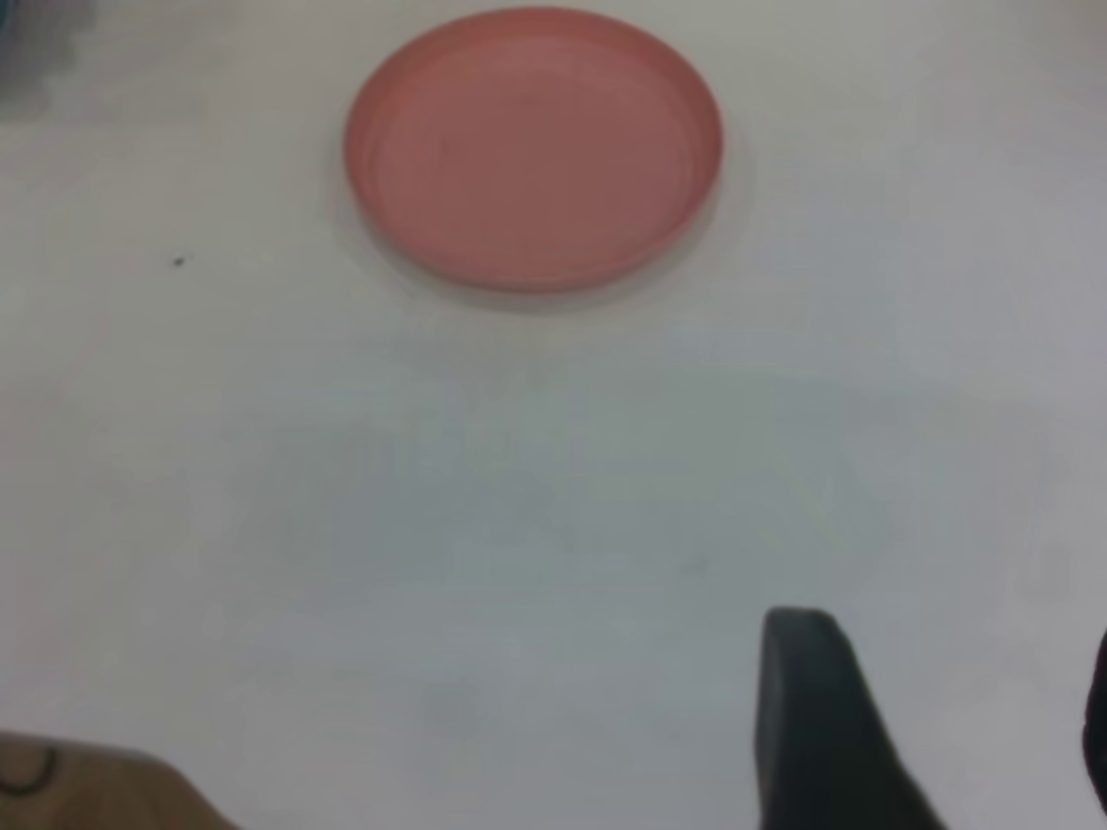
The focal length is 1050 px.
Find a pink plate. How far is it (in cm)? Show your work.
Pixel: (537, 147)
Opposite edges: (345, 150), (722, 150)
Apparent size = 722 − 345 = 377 px
Real size ≈ 20.3 cm
Depth = focal length × real size / apparent size = 1050 × 20.3 / 377 = 56.5 cm
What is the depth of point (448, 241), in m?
0.549
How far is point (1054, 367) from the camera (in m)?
0.507
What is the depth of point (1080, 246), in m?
0.544
